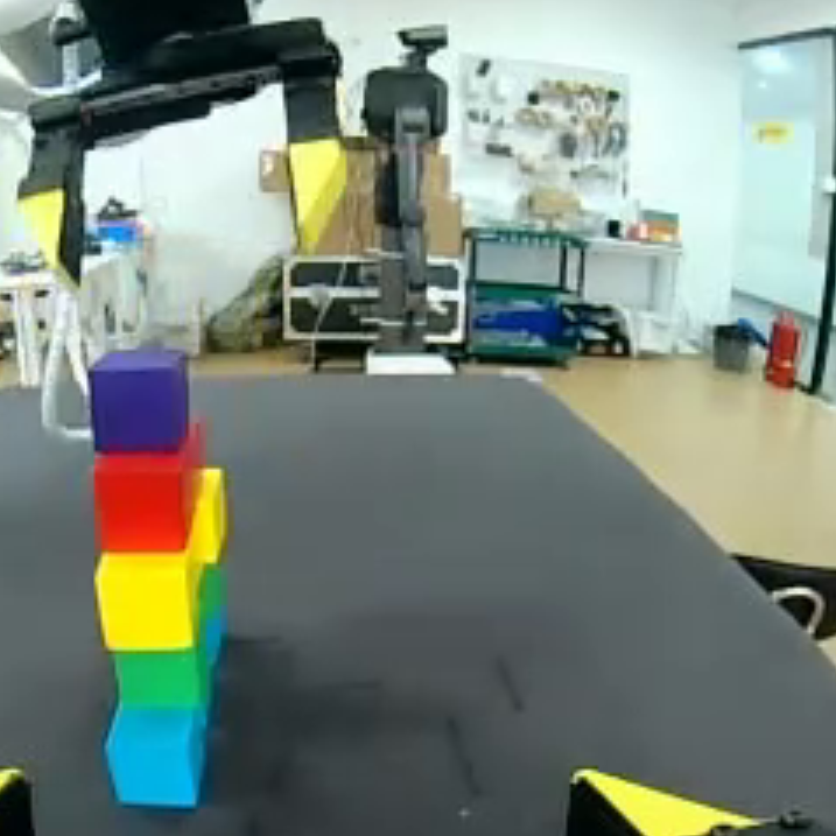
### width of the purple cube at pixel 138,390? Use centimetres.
Looks like 3.1 centimetres.

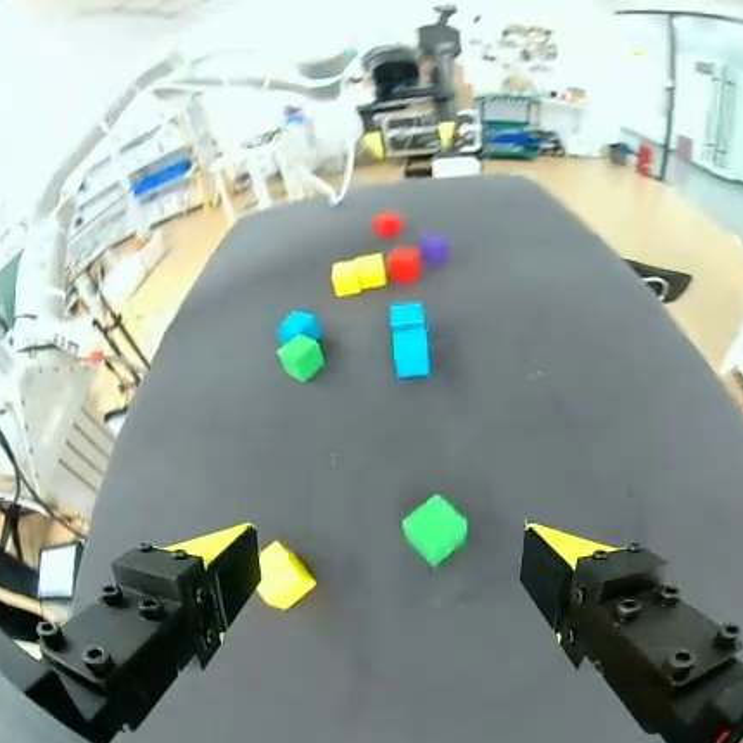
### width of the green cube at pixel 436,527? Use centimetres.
Looks like 3.4 centimetres.

